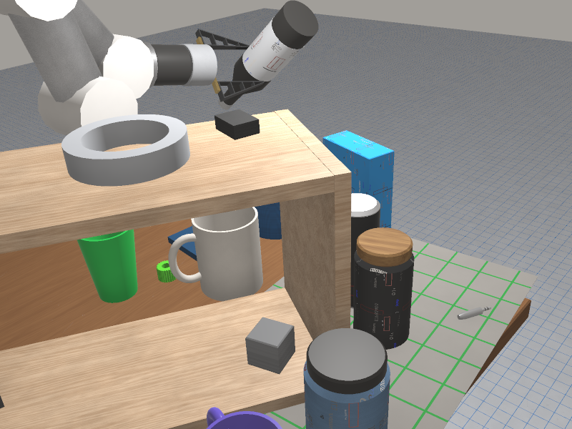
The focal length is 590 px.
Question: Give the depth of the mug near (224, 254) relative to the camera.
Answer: It's 70 cm away.

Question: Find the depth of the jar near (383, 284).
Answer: About 60 cm.

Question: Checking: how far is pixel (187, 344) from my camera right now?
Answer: 65 cm or so.

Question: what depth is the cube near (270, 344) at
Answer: About 59 cm.

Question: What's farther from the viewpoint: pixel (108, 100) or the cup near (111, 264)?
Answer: Pixel (108, 100) lies farther out.

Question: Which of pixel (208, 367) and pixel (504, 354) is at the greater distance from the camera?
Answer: I think pixel (504, 354).

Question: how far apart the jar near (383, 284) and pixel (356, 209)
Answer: Around 10 cm.

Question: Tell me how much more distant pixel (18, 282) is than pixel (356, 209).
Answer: 15 cm more distance.

